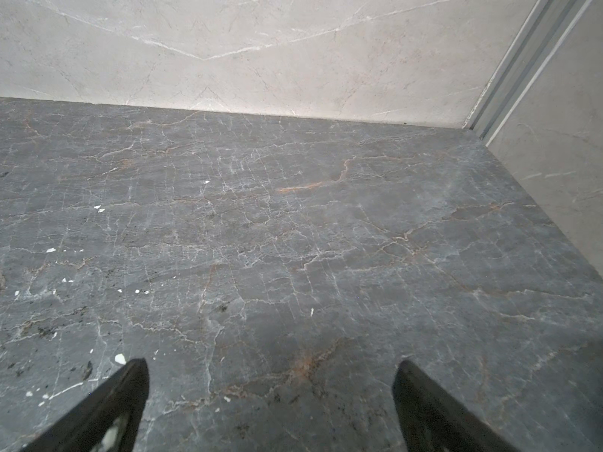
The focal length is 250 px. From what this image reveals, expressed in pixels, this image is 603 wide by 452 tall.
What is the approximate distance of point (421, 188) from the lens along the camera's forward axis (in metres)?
0.302

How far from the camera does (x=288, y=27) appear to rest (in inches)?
13.37

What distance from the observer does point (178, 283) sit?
0.630ft

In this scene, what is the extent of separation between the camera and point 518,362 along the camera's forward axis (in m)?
0.191

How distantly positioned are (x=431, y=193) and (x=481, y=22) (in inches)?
9.50

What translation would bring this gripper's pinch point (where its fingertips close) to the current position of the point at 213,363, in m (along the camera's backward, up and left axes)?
(-0.067, -0.035, 0.047)

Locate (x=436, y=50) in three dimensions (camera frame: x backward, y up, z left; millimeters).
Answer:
(-372, 229, -185)

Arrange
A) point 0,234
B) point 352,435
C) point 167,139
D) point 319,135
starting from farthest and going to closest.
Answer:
1. point 319,135
2. point 167,139
3. point 0,234
4. point 352,435

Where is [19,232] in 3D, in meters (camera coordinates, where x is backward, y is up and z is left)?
(-0.200, -0.005, 0.252)

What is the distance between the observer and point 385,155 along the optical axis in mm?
338

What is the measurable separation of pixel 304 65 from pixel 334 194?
213 millimetres

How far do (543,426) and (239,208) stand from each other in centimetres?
25.6

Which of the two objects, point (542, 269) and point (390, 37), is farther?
point (390, 37)

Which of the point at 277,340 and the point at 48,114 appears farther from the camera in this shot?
the point at 48,114

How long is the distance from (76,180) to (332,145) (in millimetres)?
301

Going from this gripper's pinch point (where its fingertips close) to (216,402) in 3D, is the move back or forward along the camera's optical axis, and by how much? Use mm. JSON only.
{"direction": "forward", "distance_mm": 55}

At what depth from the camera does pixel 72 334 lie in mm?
159

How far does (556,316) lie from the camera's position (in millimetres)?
218

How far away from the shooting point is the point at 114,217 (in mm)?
223

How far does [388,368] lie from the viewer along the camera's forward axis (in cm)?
17.6

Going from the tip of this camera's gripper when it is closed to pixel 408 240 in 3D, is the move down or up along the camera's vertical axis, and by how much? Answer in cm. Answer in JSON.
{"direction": "up", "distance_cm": 3.7}

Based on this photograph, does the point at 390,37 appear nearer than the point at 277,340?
No

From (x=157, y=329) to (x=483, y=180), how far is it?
37.4 centimetres

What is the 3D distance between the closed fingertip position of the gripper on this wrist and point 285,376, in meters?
0.081

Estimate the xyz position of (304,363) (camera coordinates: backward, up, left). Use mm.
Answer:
(-170, -85, -1)

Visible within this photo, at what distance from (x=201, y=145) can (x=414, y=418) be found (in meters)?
0.317

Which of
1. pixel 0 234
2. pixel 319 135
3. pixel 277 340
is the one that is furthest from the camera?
pixel 319 135
